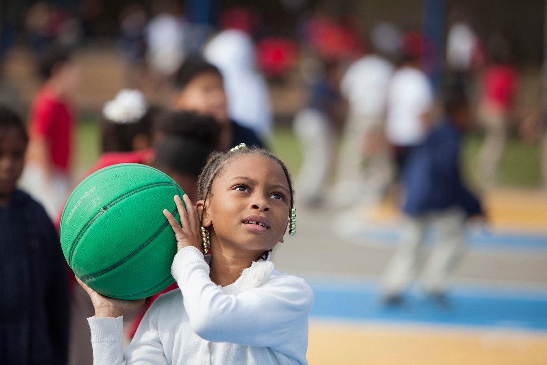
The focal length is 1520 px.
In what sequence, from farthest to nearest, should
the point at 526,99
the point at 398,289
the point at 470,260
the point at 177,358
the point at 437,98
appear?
the point at 526,99
the point at 437,98
the point at 470,260
the point at 398,289
the point at 177,358

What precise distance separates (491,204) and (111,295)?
20.9 metres

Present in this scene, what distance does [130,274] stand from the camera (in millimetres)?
4582

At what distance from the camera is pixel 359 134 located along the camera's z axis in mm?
26172

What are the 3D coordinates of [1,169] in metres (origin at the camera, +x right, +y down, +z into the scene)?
(-1.13, -0.05, 6.32)

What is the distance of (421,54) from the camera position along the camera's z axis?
107ft

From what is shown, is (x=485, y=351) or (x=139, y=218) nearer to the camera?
(x=139, y=218)

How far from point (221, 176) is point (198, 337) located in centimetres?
54

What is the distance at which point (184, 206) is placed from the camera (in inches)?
187

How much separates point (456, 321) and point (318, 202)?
35.1 feet

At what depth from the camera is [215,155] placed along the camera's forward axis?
5.14 meters

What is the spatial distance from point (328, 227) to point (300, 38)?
2616 cm

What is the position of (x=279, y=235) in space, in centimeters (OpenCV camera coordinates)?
(2, 16, 465)

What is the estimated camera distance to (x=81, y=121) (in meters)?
40.8

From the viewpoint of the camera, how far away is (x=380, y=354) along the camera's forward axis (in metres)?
11.6

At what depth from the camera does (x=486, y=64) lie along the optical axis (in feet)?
136

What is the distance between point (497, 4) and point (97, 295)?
45990 mm

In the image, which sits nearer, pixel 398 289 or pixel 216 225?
pixel 216 225

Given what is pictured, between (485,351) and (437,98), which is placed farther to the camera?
(437,98)

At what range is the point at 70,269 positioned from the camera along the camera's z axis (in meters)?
7.22

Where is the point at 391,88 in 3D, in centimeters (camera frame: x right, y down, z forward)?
(194, -154, 2500)

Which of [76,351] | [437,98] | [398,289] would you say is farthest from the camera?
[437,98]

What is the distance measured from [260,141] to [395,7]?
40008 millimetres
